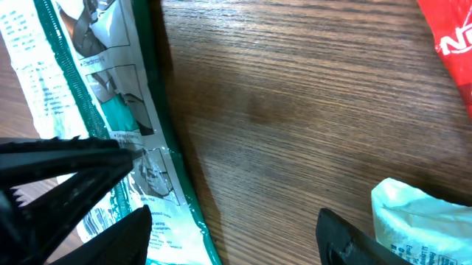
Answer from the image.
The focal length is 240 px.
1. Which horizontal direction does the red pack located at (450, 40) take toward the package located at (110, 110) in this image, right or left? Answer in JSON.
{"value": "left"}
2. Would a person carrying the small green-and-white packet located at (420, 213) over to the package located at (110, 110) have to move it toward the right or the left side of the photo? Answer in JSON.
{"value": "left"}
3. in terms of distance from the camera, is the small green-and-white packet located at (420, 213) farther or closer than the package located at (110, 110)? Answer in JSON.
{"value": "closer"}
4. If the gripper travels 22 mm the way it's pointing, do its fingertips pass the point level with the red pack located at (450, 40)? Answer in JSON.
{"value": true}
5. In the image, is the red pack located at (450, 40) down or up with respect to the package located at (110, 110)? Answer in JSON.
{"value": "up"}
